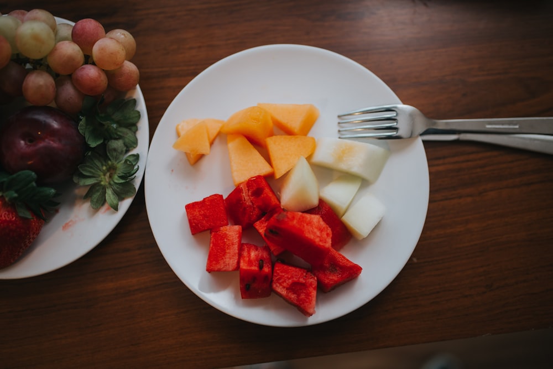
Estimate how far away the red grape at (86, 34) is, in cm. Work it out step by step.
Edge pixels: (101, 24), (81, 50)
Physical size: about 2.4 cm
Apparent size = sqrt((101 - 81)^2 + (50 - 24)^2) = 33 px
Focal length: about 500 px
Distance from the camera = focal length * physical size / apparent size = 500 * 2.4 / 33 = 36.4 cm
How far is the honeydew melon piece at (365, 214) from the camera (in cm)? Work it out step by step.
Edge pixels: (378, 199), (350, 232)
Physical size: about 3.3 cm
Apparent size = sqrt((378 - 350)^2 + (232 - 199)^2) = 43 px
Distance from the camera = focal length * physical size / apparent size = 500 * 3.3 / 43 = 38.4 cm
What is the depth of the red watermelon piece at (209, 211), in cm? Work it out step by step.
Edge pixels: (187, 219), (225, 208)
Physical size: about 3.0 cm
Apparent size = sqrt((225 - 187)^2 + (219 - 208)^2) = 40 px
Distance from the camera = focal length * physical size / apparent size = 500 * 3.0 / 40 = 37.5 cm
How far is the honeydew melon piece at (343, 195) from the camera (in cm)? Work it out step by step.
Edge pixels: (360, 178), (331, 208)
Physical size: about 3.2 cm
Apparent size = sqrt((360 - 331)^2 + (208 - 178)^2) = 42 px
Distance from the camera = focal length * physical size / apparent size = 500 * 3.2 / 42 = 38.1 cm
